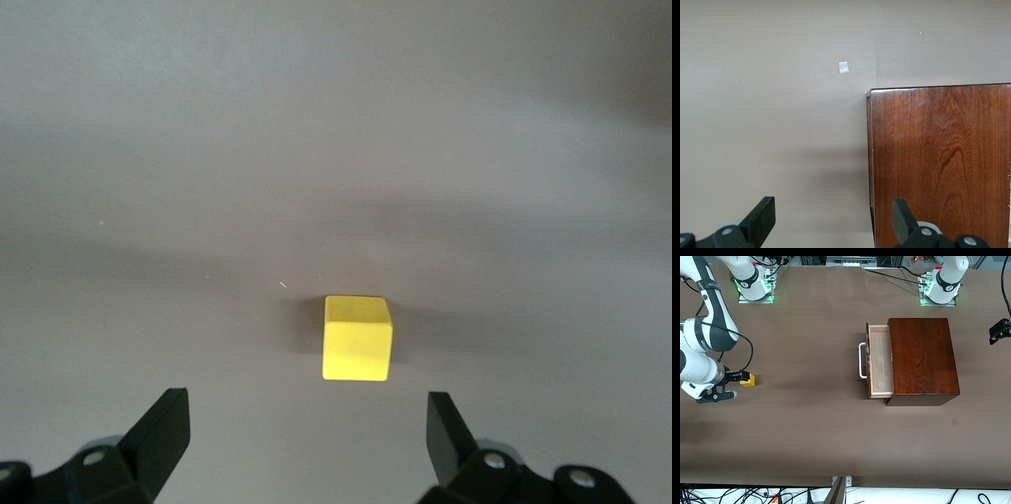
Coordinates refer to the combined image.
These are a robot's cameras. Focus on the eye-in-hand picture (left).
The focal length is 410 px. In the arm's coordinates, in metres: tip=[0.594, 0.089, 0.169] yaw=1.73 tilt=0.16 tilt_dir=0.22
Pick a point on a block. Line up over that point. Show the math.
Block: pixel (357, 353)
Spot straight below the gripper: (320, 267)
Offset right in the picture ≈ 0.026 m
Offset up in the picture ≈ -0.052 m
Picture right, in the arm's axes = (cos(yaw), sin(yaw)) = (cos(1.73), sin(1.73)) = (-0.159, 0.987)
Picture up, in the arm's axes = (-sin(yaw), cos(yaw)) = (-0.987, -0.159)
Move = offset right × picture right + offset up × picture up = 0.026 × (-0.159, 0.987) + (-0.052) × (-0.987, -0.159) = (0.047, 0.034) m
New position = tip + move = (0.594, 0.089) + (0.047, 0.034) = (0.641, 0.123) m
Length of the move = √(0.047² + 0.034²) = 0.058 m
Lined up before the move (within 0.02 m)? 0.058 ≥ 0.02, so no
